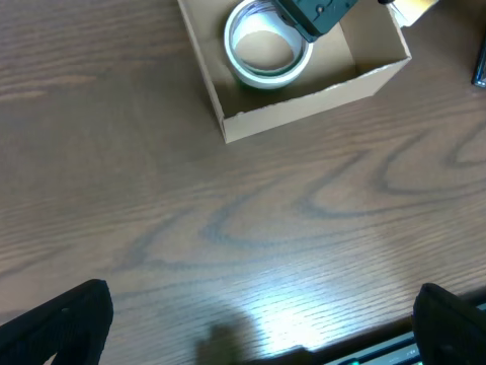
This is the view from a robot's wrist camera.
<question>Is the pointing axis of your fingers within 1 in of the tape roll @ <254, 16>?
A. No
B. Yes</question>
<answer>A</answer>
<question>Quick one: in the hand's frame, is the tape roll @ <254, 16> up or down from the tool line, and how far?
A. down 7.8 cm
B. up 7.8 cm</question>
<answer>B</answer>
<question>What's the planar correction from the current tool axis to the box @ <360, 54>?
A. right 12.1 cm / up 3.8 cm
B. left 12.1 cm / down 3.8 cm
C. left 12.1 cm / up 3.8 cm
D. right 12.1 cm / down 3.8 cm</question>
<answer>A</answer>
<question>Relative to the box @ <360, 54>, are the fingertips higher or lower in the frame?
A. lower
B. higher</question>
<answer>A</answer>
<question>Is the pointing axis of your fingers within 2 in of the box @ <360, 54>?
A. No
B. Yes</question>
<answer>A</answer>
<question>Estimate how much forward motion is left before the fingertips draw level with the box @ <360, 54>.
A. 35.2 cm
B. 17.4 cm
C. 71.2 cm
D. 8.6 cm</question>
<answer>A</answer>
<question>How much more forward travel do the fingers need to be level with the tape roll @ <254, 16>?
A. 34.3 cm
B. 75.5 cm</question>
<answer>A</answer>
